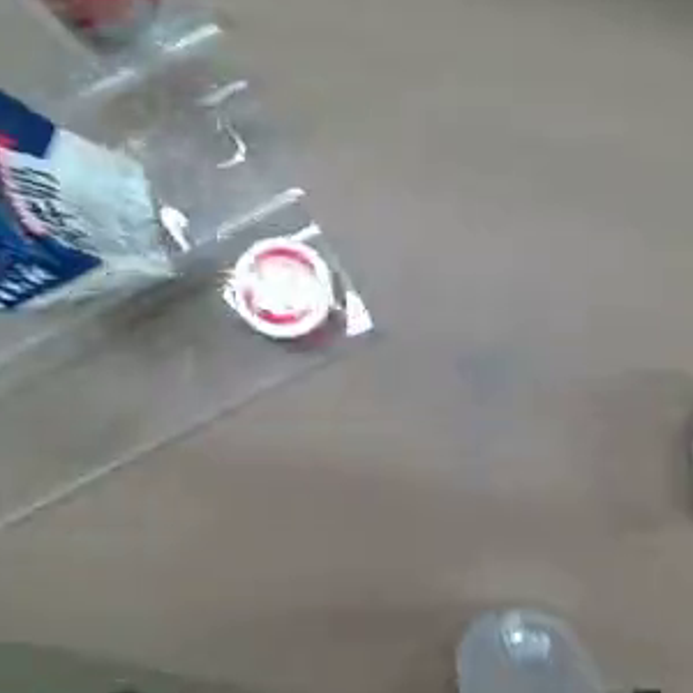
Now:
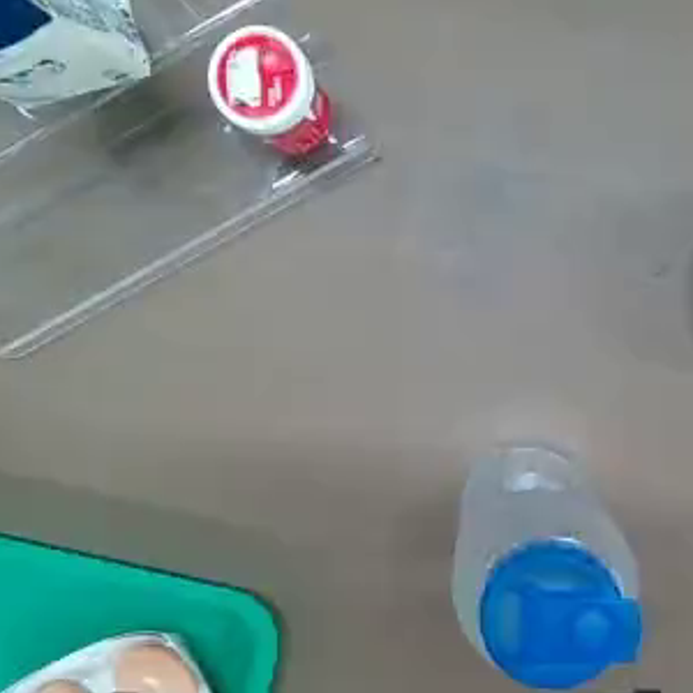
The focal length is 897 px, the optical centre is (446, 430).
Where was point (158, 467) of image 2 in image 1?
[157, 632]
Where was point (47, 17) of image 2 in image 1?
[98, 260]
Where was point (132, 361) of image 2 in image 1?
[133, 529]
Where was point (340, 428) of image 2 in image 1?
[340, 592]
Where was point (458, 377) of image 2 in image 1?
[454, 543]
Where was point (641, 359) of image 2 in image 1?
[625, 524]
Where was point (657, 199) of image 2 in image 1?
[640, 377]
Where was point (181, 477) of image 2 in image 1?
[180, 641]
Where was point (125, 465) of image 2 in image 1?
[124, 630]
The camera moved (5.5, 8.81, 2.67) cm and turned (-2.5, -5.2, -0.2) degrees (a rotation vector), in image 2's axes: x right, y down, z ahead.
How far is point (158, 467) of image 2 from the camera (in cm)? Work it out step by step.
Same point in image 1: (157, 632)
Lens distortion: small
Without the rotation = (157, 632) rotated by (2.5, 5.2, 0.2) degrees = (246, 586)
Shift in y = 586 − 467 = 119 px
Pixels from centre = 586 − 430 = 156 px
Depth = (focal length × move down − pixels from centre × move ahead) ÷ shift = (897 × 8.81 − 156 × 2.67) ÷ 119 = (7902.57 − 416.52) ÷ 119 = 7486.05 ÷ 119 = 62.9 cm
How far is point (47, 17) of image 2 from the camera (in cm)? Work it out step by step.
Same point in image 1: (98, 260)
Lens distortion: small
Without the rotation = (98, 260) rotated by (2.5, 5.2, 0.2) degrees = (187, 224)
Shift in y = 224 − 17 = 207 px
Pixels from centre = 224 − 430 = -206 px
Depth = (focal length × move down − pixels from centre × move ahead) ÷ shift = (897 × 8.81 − (-206) × 2.67) ÷ 207 = (7902.57 − (-550.02)) ÷ 207 = 8452.59 ÷ 207 = 40.8 cm
